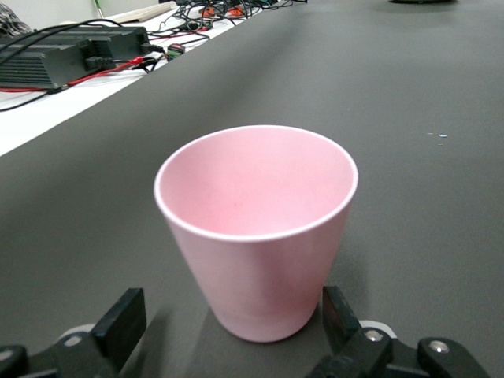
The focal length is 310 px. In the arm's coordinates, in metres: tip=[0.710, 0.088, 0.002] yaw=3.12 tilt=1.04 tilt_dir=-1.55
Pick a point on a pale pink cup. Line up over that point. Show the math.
Pale pink cup: pixel (254, 198)
Spot straight below the gripper: (235, 307)
Error right in the picture ≈ 0.015 m
Error up in the picture ≈ 0.023 m
Picture right, in the arm's axes = (cos(yaw), sin(yaw)) = (cos(3.12), sin(3.12)) = (-1.000, 0.022)
Picture up, in the arm's axes = (-sin(yaw), cos(yaw)) = (-0.022, -1.000)
Move = error right × picture right + error up × picture up = 0.015 × (-1.000, 0.022) + 0.023 × (-0.022, -1.000) = (-0.016, -0.023) m
New position = tip + move = (0.710, 0.088) + (-0.016, -0.023) = (0.694, 0.065) m
Length of the move = √((-0.016)² + (-0.023)²) = 0.028 m
Lined up already (within 0.02 m)? 0.028 ≥ 0.02, so no
